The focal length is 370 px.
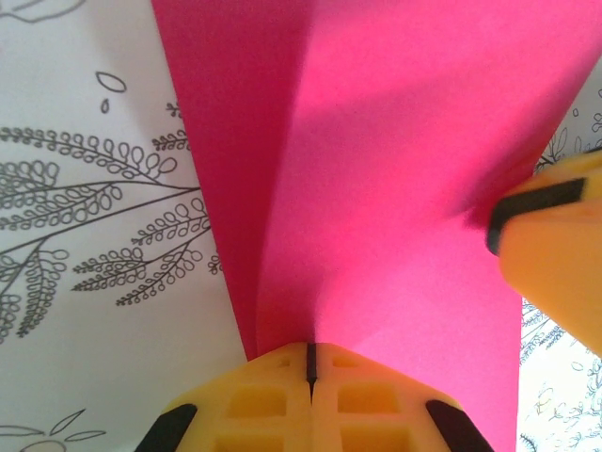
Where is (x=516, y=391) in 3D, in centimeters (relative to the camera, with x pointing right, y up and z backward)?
(8.7, -6.7, -14.8)

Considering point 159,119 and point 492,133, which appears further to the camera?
point 492,133

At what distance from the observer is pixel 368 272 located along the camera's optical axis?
9.4 cm

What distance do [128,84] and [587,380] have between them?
22.5cm

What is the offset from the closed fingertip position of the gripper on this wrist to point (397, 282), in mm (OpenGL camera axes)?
(23, 19, -5)

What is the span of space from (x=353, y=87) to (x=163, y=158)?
41 millimetres

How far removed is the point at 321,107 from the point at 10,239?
0.198 feet

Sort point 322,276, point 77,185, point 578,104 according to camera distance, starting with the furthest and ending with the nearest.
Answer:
1. point 578,104
2. point 322,276
3. point 77,185

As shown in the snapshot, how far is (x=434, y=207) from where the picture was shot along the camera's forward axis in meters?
0.097

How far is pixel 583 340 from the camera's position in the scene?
71 mm

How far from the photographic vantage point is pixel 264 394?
0.071 metres

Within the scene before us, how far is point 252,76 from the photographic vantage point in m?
0.068

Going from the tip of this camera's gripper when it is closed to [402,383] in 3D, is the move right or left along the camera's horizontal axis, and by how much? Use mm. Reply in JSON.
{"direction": "right", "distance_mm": 17}

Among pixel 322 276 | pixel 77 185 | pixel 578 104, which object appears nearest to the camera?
pixel 77 185

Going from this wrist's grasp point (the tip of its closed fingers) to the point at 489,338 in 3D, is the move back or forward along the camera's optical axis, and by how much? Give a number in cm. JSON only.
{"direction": "forward", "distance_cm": 3.3}

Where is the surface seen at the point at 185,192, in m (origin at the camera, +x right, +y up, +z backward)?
(-0.023, 0.006, -0.070)

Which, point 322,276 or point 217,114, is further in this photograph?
point 322,276

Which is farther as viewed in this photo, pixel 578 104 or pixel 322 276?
pixel 578 104

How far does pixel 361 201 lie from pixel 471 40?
0.046 metres

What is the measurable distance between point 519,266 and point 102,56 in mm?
91

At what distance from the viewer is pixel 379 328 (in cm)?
10.2

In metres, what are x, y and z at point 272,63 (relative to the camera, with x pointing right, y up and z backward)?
(-0.006, 0.030, -0.068)

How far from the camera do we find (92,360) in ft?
0.234

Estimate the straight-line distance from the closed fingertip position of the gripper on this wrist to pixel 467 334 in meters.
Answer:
0.058

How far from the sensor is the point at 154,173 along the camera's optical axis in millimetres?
66

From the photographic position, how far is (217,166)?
70mm

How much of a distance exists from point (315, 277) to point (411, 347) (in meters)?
0.045
